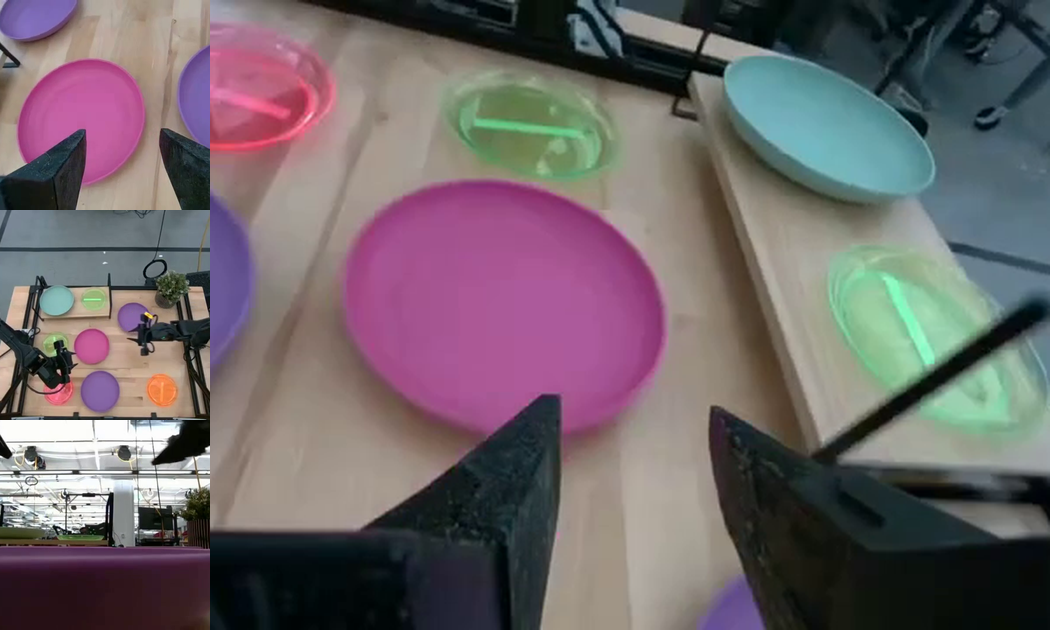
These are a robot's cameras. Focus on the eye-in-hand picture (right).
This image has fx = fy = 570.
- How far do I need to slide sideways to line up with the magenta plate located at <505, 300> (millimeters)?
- 54 mm left.
